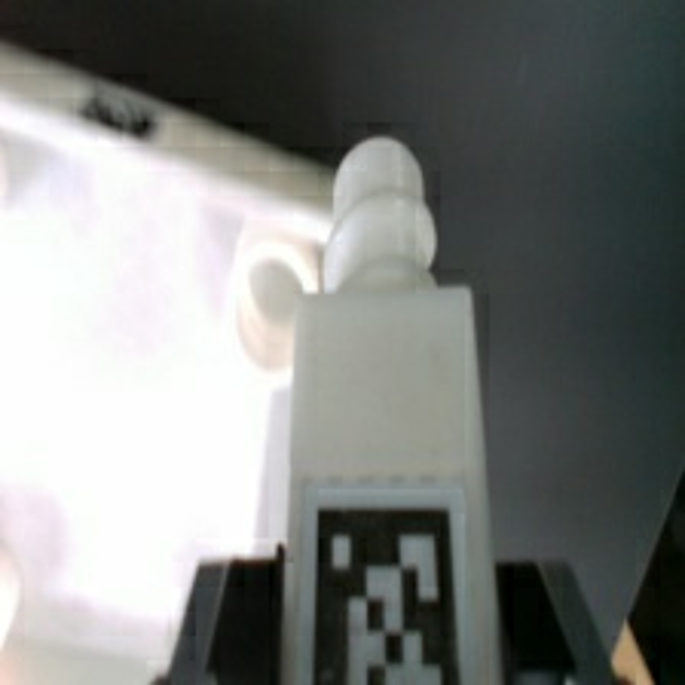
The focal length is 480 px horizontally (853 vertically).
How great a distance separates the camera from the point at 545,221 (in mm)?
157

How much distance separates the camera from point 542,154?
0.146 meters

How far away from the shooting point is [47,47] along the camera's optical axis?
133 millimetres

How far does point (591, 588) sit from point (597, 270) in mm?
130

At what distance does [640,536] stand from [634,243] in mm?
112

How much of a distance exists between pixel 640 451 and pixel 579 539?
4.1cm

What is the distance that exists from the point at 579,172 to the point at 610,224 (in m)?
0.017

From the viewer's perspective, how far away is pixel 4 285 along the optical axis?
135 mm

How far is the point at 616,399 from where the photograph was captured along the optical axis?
191mm

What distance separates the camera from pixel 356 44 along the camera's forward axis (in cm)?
13.4

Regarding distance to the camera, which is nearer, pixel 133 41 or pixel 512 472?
pixel 133 41

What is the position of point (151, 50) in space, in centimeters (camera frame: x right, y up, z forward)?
(-5.4, 4.5, 13.4)

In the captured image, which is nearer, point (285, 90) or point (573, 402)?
point (285, 90)

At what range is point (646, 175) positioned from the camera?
0.148m

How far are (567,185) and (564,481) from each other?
0.300ft

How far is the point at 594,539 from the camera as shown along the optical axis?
0.763 feet

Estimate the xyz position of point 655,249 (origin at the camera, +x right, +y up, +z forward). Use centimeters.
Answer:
(10.2, 1.6, 16.0)

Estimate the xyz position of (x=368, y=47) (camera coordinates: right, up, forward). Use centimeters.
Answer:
(0.6, 4.5, 13.4)

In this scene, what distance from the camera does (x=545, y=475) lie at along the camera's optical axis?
0.210 metres

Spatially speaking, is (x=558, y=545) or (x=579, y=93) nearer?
(x=579, y=93)
